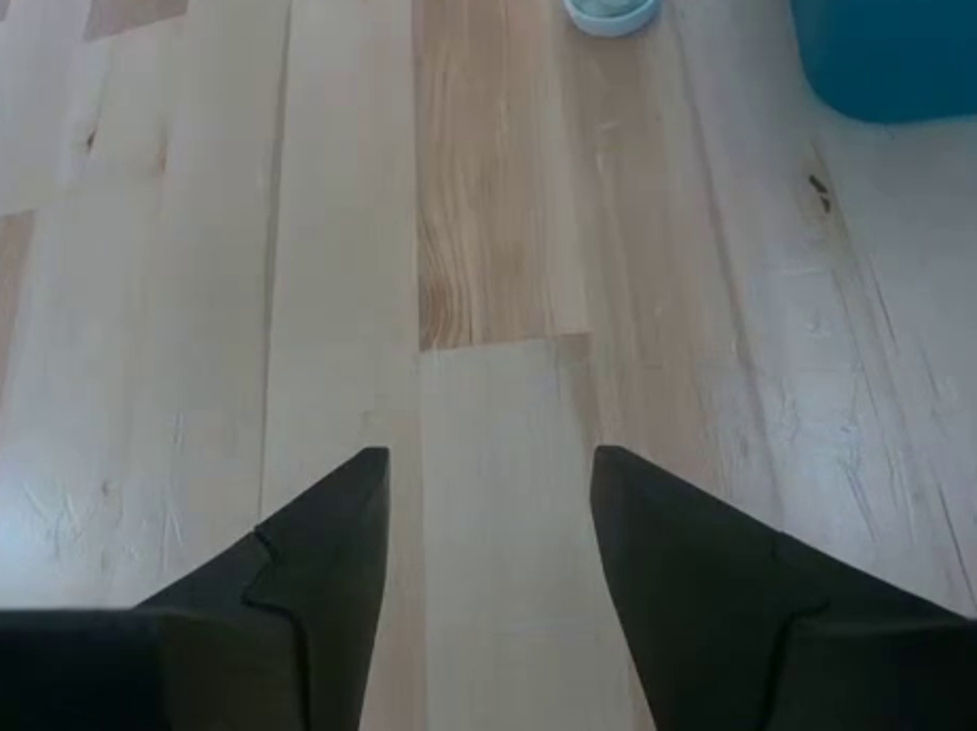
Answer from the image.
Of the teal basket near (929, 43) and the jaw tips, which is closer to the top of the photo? The teal basket near (929, 43).
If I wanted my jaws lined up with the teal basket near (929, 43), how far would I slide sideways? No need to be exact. Right: 9 cm.
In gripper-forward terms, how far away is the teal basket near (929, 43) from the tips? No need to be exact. ~6 cm.
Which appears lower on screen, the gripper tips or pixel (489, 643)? Pixel (489, 643).
